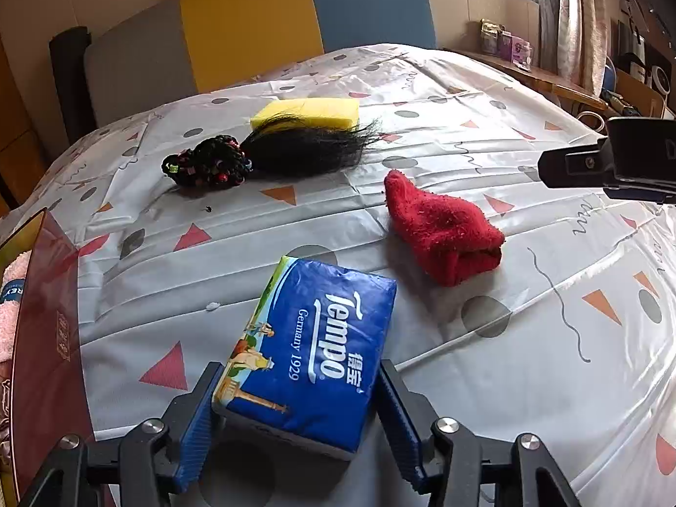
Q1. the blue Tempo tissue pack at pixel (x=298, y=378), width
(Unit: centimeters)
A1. About 4.8 centimeters across.

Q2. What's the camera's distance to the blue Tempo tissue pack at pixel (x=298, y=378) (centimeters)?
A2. The depth is 9.5 centimeters.

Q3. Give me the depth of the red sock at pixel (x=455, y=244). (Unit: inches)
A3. 4.9 inches, roughly.

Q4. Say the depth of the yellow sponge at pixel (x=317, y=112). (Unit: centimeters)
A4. The camera is 25.6 centimeters from the yellow sponge at pixel (x=317, y=112).

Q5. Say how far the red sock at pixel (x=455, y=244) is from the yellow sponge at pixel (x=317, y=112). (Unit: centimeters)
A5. Best guess: 20.6 centimeters.

